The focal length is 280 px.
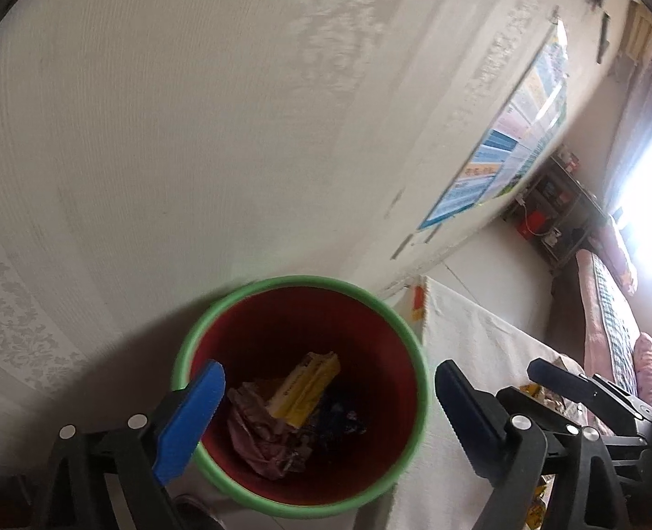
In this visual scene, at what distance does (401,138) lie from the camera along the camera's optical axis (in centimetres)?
27.9

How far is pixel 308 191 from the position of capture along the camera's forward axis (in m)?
0.256

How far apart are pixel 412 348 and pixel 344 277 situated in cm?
25.9

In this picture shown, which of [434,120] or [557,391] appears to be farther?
[434,120]

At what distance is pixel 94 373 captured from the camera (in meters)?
0.207

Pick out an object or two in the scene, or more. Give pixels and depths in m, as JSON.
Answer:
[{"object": "wrappers", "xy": [305, 387], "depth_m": 0.349}]

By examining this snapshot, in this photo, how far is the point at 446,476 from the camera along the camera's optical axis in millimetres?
226

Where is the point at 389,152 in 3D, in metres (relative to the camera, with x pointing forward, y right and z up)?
(0.287, 0.068, 0.124)

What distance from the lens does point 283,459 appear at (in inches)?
11.72

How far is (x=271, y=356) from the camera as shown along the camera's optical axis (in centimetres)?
38.5

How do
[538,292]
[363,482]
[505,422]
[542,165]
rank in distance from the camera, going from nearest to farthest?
[505,422], [363,482], [538,292], [542,165]

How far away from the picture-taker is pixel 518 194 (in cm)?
182.5

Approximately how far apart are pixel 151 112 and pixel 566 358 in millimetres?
776

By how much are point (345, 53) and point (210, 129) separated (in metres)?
0.103

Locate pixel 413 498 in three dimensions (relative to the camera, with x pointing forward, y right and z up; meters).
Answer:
(0.201, 0.088, -0.233)

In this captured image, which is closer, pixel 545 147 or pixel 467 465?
pixel 467 465

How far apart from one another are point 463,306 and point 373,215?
8.07 inches

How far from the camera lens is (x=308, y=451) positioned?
319 millimetres
